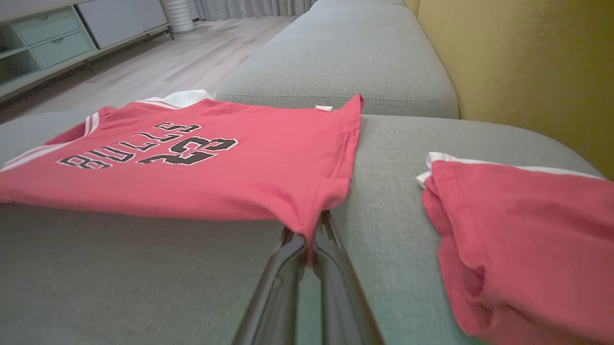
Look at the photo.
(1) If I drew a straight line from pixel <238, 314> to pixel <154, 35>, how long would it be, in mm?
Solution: They're about 3399 mm apart.
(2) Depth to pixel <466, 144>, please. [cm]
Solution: About 28.1 cm from the camera.
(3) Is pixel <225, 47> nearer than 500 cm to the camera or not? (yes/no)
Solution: yes
